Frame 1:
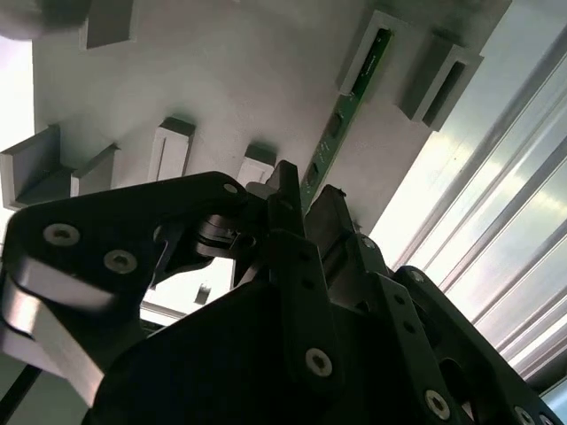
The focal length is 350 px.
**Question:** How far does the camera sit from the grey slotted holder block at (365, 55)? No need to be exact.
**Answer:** I'd say 148 millimetres.

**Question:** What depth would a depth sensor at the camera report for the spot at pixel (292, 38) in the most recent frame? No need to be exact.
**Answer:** The spot at pixel (292, 38) in the most recent frame sits about 165 millimetres away.

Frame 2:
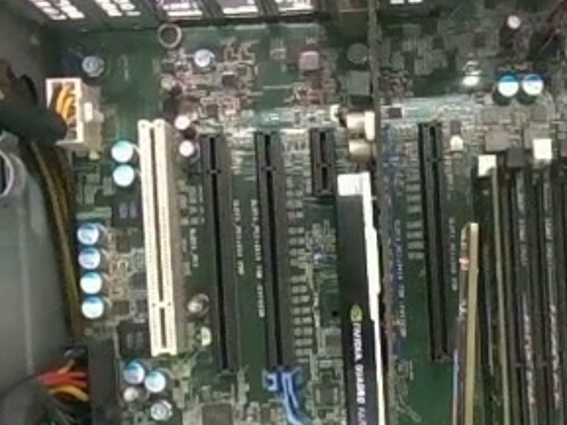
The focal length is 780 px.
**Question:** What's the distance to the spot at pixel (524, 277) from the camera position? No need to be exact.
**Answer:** About 287 millimetres from the camera.

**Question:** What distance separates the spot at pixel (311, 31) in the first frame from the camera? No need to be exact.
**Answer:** It's roughly 163 millimetres from the lens.

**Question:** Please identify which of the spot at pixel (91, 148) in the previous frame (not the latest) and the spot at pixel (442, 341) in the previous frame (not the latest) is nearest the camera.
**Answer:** It looks like the spot at pixel (442, 341) in the previous frame (not the latest) is nearer.

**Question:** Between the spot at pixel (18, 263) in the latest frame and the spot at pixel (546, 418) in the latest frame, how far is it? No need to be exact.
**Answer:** Approximately 197 millimetres.

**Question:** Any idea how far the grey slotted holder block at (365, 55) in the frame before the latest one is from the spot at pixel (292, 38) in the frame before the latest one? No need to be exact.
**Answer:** Close to 38 millimetres.

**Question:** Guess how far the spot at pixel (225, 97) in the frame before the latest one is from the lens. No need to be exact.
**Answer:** Somewhere near 180 millimetres.

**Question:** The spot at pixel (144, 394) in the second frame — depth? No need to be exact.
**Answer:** 299 millimetres from the camera.

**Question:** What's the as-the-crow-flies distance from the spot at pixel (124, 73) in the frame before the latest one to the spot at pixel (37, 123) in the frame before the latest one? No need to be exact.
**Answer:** Around 63 millimetres.

